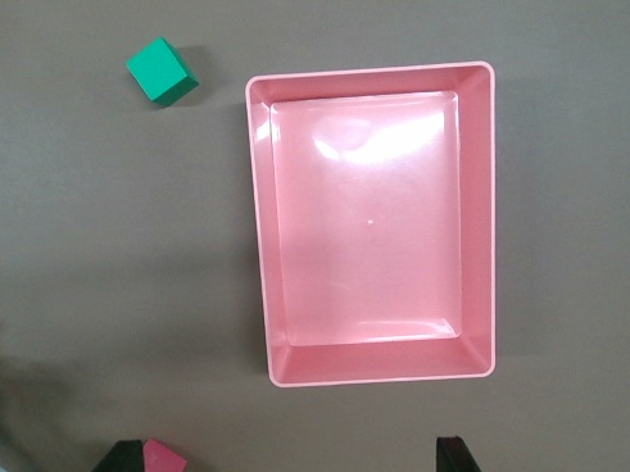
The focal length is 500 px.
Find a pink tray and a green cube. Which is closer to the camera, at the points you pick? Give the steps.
Pink tray: at (374, 159), depth ≈ 58.5 cm
Green cube: at (159, 69), depth ≈ 52.8 cm
Depths: 52.8 < 58.5
Closer to the camera: green cube
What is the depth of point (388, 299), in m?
0.616
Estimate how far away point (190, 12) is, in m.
0.561
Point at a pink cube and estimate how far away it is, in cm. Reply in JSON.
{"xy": [164, 466], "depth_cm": 63.1}
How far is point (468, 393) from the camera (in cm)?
63.7
